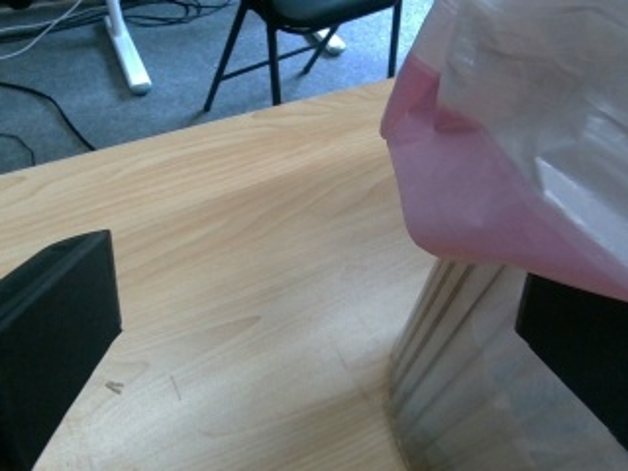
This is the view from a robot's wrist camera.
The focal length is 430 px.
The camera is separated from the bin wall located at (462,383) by 7.0 inches.
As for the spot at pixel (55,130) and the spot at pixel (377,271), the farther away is the spot at pixel (55,130).
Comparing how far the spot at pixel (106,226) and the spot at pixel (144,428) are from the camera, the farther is the spot at pixel (106,226).
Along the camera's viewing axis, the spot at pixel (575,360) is 3.2 inches out.
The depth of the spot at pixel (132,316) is 10.1 inches.
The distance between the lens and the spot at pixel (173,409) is 9.0 inches.
